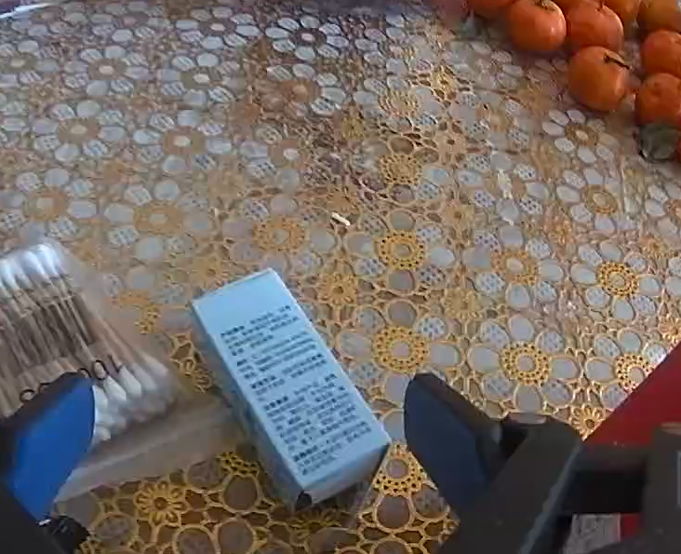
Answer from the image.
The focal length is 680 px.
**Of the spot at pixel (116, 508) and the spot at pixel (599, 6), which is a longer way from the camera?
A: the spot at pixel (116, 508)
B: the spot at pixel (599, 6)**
B

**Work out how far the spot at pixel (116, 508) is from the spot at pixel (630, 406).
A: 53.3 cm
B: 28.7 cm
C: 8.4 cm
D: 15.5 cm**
D

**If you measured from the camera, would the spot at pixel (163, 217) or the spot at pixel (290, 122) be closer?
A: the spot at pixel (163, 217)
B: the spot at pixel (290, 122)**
A

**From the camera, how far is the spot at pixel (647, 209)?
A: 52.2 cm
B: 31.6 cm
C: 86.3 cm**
B

